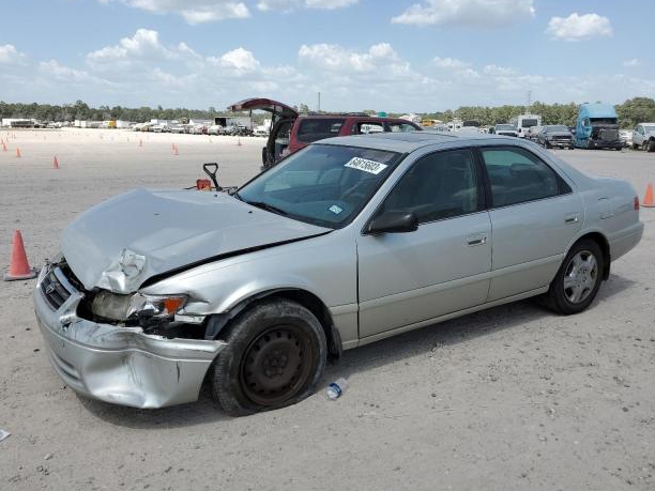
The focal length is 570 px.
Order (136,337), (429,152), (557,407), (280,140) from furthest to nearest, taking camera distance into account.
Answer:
(280,140)
(429,152)
(557,407)
(136,337)

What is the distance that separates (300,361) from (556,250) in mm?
2501

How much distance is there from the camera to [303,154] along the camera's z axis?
476cm

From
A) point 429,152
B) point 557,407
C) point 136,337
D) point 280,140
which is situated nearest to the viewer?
point 136,337

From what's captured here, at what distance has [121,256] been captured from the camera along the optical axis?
3.23 m

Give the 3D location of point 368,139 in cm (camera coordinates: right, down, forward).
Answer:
(33, -84, 454)

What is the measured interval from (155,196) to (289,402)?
1.86 meters

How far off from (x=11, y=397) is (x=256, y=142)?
151 ft

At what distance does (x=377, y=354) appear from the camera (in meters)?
4.23

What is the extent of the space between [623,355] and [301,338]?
252 cm

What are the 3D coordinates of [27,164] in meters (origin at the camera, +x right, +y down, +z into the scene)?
(-11.23, -3.04, 21.22)

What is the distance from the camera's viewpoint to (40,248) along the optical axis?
719 cm

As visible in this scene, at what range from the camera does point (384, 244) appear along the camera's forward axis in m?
3.70

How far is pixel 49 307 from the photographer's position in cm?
335

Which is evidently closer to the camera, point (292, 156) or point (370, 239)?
point (370, 239)

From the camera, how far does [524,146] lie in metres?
4.82

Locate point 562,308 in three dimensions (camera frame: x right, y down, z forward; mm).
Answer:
(2057, 553, 4992)

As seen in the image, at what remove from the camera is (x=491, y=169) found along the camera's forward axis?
4445 mm

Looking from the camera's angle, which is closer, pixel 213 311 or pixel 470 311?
pixel 213 311

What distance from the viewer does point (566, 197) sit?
15.9 ft

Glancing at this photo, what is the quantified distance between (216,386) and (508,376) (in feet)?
6.59

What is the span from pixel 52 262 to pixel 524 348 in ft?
11.5

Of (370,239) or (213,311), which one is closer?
(213,311)
